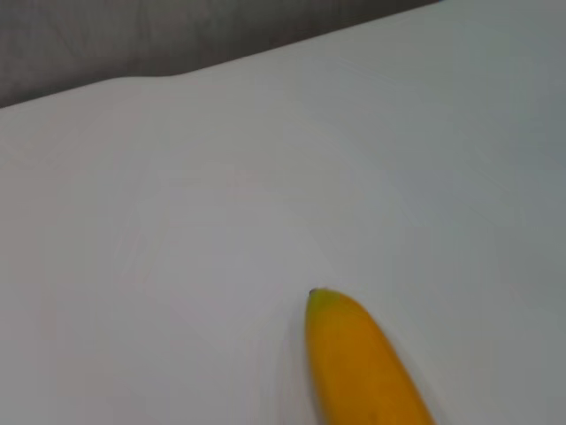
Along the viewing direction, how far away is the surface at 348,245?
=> 28 centimeters.
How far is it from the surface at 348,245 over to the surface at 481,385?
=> 9 centimeters.
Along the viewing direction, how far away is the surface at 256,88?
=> 40 centimeters.
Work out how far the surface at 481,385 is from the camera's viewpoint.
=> 21 centimeters.
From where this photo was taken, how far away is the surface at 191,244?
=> 28 centimeters.
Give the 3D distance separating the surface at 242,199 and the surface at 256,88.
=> 13 centimeters.
